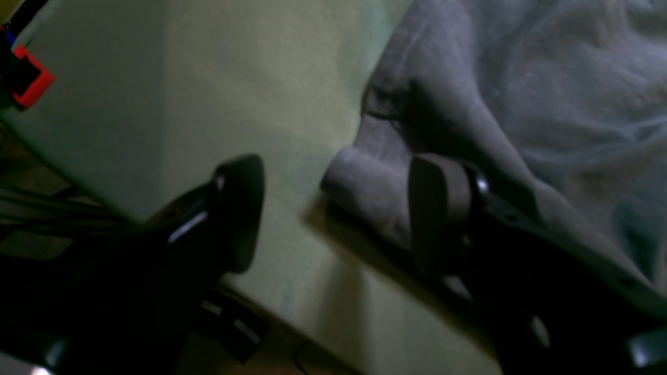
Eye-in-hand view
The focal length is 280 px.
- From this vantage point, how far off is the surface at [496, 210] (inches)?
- 2.9 inches
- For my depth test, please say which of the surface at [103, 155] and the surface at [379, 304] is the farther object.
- The surface at [103, 155]
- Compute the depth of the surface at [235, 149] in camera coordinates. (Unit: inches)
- 6.6 inches
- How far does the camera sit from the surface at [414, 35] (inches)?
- 6.6 inches
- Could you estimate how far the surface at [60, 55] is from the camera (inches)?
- 7.4 inches
